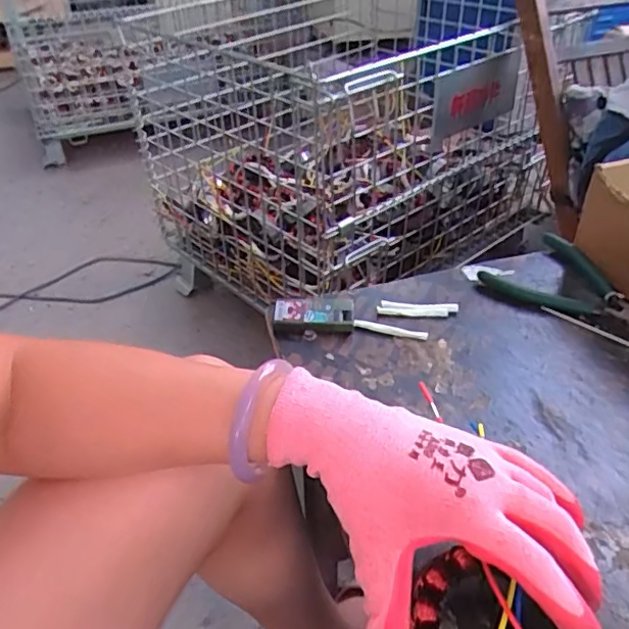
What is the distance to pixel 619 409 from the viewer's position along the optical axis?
1.407ft

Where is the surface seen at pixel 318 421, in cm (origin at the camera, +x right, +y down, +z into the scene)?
(0.2, 5.4, 29.9)

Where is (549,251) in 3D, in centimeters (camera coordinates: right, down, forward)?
(23.1, -6.2, 58.3)

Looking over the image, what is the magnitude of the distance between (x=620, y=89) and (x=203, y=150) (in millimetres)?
788

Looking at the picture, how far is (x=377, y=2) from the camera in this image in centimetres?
184.4

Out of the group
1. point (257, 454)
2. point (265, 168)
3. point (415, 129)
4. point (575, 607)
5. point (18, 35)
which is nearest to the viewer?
point (575, 607)

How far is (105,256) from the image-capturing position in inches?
65.07

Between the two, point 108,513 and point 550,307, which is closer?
point 108,513

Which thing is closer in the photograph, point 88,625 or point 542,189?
point 88,625

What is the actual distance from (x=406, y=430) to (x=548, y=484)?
0.084 meters

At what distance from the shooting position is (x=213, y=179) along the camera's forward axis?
127.0 cm

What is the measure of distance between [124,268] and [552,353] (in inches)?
53.28

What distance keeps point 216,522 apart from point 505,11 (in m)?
1.289

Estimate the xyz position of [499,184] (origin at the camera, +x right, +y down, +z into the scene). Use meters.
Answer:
(0.417, -0.293, 1.335)

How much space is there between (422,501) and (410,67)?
57.26 inches

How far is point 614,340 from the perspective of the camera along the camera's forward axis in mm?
483

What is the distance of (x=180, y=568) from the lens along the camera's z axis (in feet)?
1.257

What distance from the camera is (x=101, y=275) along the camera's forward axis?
1.629m

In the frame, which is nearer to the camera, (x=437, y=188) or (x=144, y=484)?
(x=144, y=484)

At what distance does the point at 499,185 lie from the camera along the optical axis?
1.337 m

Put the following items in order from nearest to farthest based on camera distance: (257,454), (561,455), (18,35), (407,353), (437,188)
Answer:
1. (257,454)
2. (561,455)
3. (407,353)
4. (437,188)
5. (18,35)

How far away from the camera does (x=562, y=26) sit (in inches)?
47.38

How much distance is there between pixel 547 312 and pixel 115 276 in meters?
1.333
